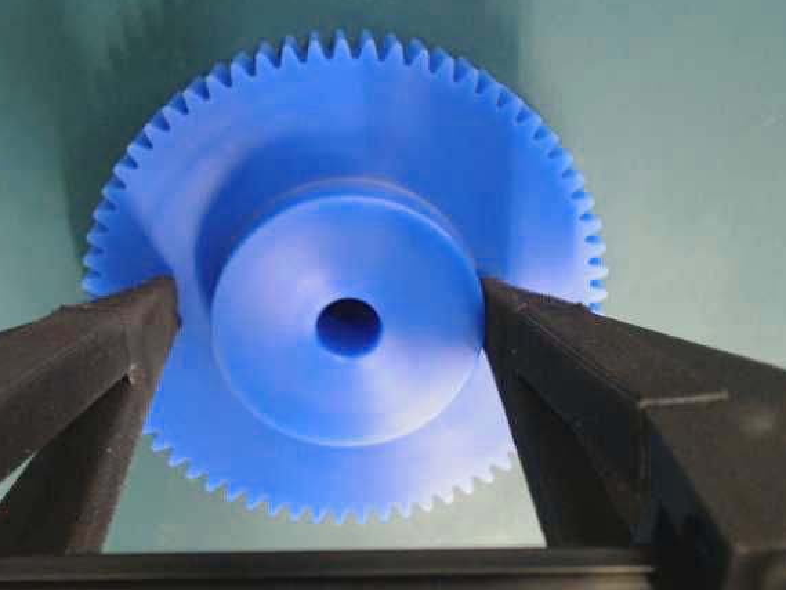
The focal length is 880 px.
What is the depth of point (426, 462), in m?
0.180
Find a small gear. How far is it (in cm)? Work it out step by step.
Position in the image: (343, 301)
Opposite edges: (211, 490), (460, 58)
Apparent span = sqrt((460 - 211)^2 + (490 - 58)^2) = 499 px
True span ≈ 10.1 cm
Distance from the camera = focal length * true span / apparent span = 880 * 10.1 / 499 = 17.8 cm
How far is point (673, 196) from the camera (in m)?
0.184
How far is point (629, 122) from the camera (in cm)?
17.8
